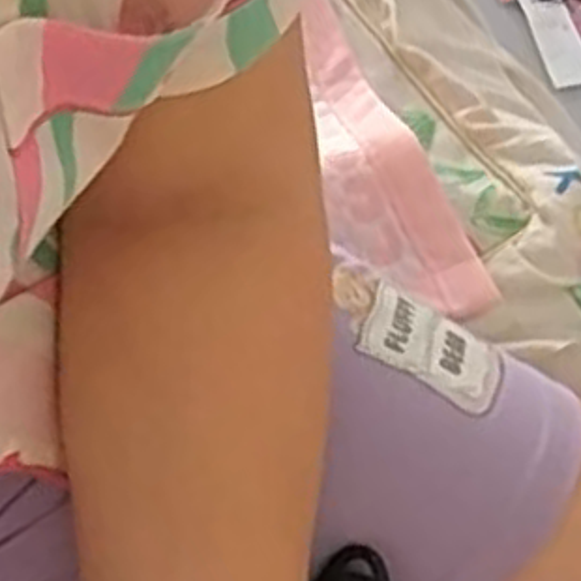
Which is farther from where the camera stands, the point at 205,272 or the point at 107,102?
the point at 205,272

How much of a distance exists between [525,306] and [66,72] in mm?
345

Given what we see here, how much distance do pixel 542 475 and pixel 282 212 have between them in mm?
143

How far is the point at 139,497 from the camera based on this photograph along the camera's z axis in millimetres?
376

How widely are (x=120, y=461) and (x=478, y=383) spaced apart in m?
0.147

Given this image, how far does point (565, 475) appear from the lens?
0.439 meters

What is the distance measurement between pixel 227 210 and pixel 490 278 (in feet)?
0.710

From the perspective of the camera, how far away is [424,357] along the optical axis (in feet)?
1.497

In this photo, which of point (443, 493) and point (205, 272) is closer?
point (205, 272)

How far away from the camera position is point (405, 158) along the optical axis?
1.829 feet

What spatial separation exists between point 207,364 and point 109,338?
0.117 ft

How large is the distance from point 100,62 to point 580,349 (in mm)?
370

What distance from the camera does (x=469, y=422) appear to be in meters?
0.442

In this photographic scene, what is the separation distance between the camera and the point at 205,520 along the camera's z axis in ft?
1.201

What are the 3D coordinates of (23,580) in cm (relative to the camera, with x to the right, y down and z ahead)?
(-10.0, 10.9, 44.1)

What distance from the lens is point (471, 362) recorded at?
462mm

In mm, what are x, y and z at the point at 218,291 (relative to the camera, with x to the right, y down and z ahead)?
(-23, 0, 371)

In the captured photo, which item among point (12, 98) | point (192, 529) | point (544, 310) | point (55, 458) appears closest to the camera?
point (12, 98)

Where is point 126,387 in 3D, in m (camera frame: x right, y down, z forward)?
(-0.053, 0.031, 0.378)

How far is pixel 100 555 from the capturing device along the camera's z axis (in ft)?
1.266

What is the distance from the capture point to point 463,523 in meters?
0.427

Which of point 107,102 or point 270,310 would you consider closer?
point 107,102

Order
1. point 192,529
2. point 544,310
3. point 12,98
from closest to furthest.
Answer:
1. point 12,98
2. point 192,529
3. point 544,310
